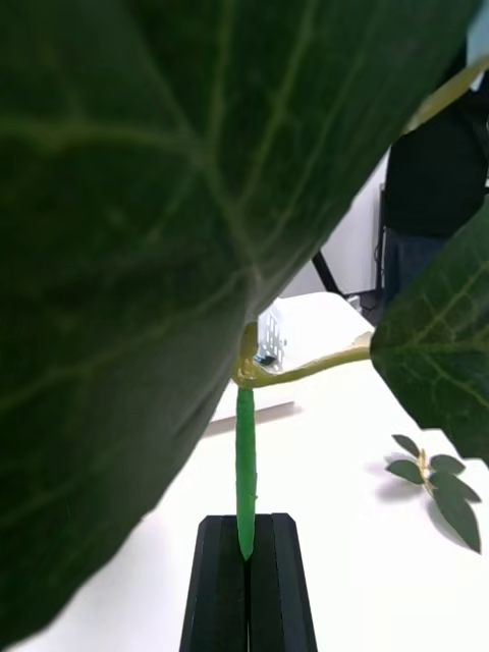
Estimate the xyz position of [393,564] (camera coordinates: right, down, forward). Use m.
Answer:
(0.166, 0.255, 0.425)

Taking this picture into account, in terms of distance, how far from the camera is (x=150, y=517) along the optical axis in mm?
509

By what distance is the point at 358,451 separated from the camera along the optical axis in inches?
22.31

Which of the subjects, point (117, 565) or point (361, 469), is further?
point (361, 469)

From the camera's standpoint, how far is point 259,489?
1.738 ft

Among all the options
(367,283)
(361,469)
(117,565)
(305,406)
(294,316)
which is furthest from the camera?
(367,283)

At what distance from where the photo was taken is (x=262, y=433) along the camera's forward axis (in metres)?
0.619

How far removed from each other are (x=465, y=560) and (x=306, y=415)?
28.0 centimetres

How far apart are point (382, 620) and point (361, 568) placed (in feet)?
0.166

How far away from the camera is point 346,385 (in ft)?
2.284

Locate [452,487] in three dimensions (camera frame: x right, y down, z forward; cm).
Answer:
(26.4, 19.8, 49.1)

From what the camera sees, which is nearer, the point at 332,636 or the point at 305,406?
the point at 332,636

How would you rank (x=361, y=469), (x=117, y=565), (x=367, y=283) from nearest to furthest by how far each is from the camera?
1. (x=117, y=565)
2. (x=361, y=469)
3. (x=367, y=283)

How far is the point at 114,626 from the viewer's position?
404mm

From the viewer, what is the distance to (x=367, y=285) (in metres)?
2.545

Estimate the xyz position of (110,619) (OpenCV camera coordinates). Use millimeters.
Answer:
(-133, 303, 409)

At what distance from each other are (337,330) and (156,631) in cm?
62.7

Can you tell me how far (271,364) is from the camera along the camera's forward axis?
755 millimetres

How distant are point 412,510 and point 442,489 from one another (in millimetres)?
49

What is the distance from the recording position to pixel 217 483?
1.789 ft

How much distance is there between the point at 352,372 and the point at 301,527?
1.064ft

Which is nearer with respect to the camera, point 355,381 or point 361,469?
point 361,469

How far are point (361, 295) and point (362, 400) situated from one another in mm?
1978
